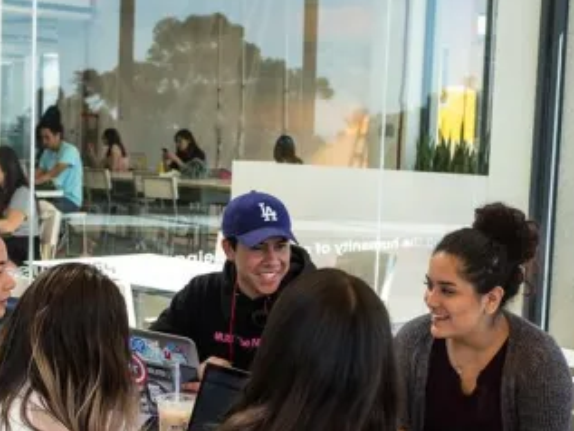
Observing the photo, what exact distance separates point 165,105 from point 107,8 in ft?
2.04

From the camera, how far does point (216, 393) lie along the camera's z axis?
2268 millimetres

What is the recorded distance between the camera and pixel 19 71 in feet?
16.3

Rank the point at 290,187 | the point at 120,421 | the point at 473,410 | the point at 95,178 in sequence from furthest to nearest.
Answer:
the point at 290,187 > the point at 95,178 > the point at 473,410 > the point at 120,421

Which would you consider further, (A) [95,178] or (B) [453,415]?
(A) [95,178]

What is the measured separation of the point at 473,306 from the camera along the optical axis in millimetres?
2638

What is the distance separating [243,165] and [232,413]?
474 cm

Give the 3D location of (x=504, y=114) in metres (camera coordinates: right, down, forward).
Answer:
(1.24, -0.57, 6.13)

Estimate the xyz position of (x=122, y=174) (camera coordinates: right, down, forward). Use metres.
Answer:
(-0.87, -0.21, 5.60)

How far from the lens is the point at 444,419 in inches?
106

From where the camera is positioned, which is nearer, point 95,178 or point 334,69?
point 95,178

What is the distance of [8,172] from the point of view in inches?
193

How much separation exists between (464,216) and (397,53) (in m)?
1.08

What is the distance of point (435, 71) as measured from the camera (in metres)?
6.65

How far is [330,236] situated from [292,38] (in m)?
1.21

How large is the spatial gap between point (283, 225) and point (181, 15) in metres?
3.18

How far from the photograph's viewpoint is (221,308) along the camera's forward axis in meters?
3.22

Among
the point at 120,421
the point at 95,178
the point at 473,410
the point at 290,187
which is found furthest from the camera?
the point at 290,187

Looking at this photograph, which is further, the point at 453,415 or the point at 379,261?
the point at 379,261

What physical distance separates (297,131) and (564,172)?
158cm

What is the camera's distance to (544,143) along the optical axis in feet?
19.5

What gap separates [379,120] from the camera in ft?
21.6

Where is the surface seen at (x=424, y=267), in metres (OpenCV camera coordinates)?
(0.85, 0.32, 6.59)
